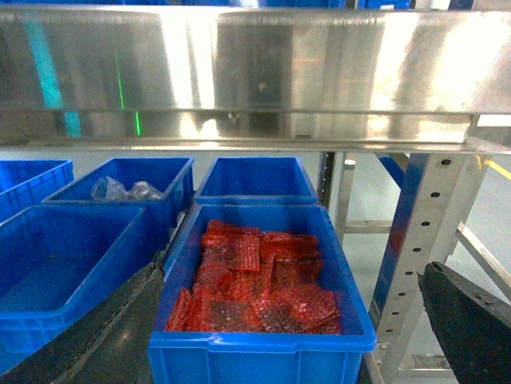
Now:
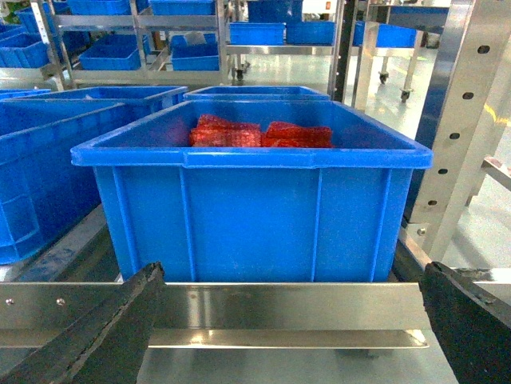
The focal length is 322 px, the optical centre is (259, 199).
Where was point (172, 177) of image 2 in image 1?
[200, 353]
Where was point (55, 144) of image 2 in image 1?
[102, 282]
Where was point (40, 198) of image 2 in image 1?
hidden
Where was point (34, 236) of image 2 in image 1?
hidden
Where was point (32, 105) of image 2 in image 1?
[69, 208]
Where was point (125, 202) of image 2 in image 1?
[166, 364]
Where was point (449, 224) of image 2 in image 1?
[405, 337]
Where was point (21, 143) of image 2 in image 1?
[84, 298]
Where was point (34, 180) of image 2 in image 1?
hidden
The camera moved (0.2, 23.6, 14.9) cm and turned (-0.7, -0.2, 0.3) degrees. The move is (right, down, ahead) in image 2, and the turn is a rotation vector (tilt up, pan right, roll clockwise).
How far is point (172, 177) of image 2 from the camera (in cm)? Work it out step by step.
In image 1: (200, 353)
Lens distortion: small
Corrected for the turn = (200, 353) rotated by (0.7, 0.2, -0.3) degrees = (202, 348)
Shift in y = 348 - 177 = 171 px
Pixels from centre = 348 - 199 = 149 px
Depth = (focal length * move down - pixels from centre * move ahead) / shift = (322 * 23.6 - 149 * 14.9) / 171 = (7599.2 - 2220.1) / 171 = 5379.1 / 171 = 31.5 cm
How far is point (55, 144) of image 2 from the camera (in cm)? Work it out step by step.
In image 1: (102, 282)
Lens distortion: small
Corrected for the turn = (102, 282) rotated by (0.7, 0.2, -0.3) degrees = (104, 278)
Shift in y = 278 - 144 = 134 px
Pixels from centre = 278 - 199 = 79 px
Depth = (focal length * move down - pixels from centre * move ahead) / shift = (322 * 23.6 - 79 * 14.9) / 134 = (7599.2 - 1177.1) / 134 = 6422.1 / 134 = 47.9 cm
